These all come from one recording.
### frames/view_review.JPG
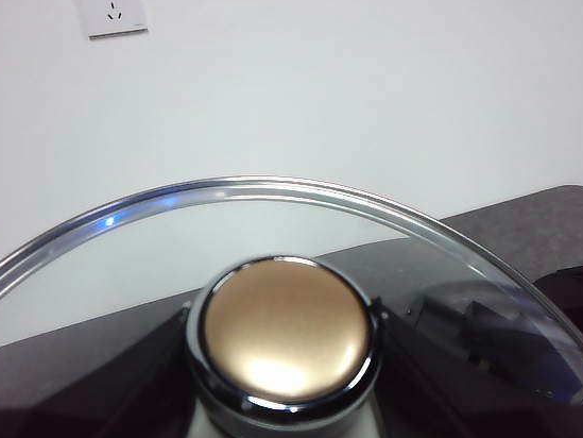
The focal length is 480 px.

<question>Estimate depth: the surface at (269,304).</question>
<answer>Approx. 0.103 m</answer>
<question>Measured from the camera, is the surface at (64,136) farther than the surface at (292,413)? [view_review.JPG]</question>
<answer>Yes</answer>
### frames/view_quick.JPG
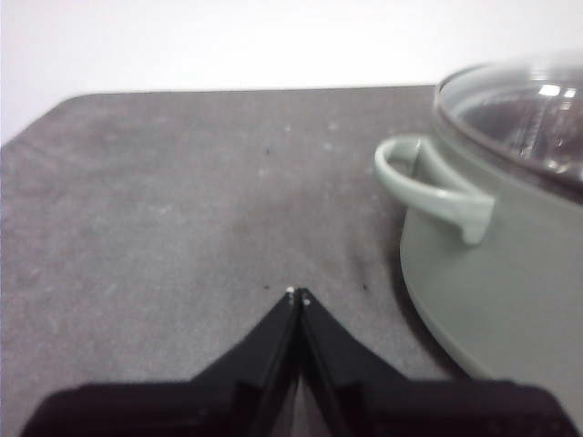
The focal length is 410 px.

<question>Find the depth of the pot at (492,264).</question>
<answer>Approx. 0.195 m</answer>
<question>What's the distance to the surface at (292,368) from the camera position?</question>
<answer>Approx. 0.108 m</answer>
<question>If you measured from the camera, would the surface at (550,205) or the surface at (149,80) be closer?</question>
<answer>The surface at (550,205)</answer>
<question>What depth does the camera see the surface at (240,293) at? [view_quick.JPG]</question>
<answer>Approx. 0.306 m</answer>
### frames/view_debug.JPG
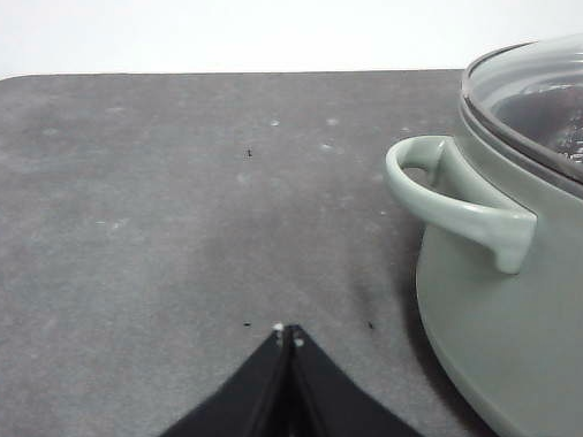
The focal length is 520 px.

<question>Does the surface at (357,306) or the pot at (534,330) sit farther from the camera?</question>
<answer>The surface at (357,306)</answer>
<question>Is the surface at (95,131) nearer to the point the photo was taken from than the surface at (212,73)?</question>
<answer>Yes</answer>
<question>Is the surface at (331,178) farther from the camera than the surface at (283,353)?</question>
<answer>Yes</answer>
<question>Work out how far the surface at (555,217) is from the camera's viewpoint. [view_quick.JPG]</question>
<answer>Approx. 0.165 m</answer>
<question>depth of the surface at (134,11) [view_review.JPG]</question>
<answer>Approx. 0.725 m</answer>
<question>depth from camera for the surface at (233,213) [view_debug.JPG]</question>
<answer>Approx. 0.420 m</answer>
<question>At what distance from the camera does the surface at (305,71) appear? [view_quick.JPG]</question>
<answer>Approx. 0.747 m</answer>
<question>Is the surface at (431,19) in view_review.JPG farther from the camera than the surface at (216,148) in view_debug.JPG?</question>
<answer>Yes</answer>
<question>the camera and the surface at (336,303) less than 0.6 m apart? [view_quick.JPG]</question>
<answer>Yes</answer>
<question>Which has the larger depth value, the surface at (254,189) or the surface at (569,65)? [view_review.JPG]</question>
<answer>The surface at (569,65)</answer>
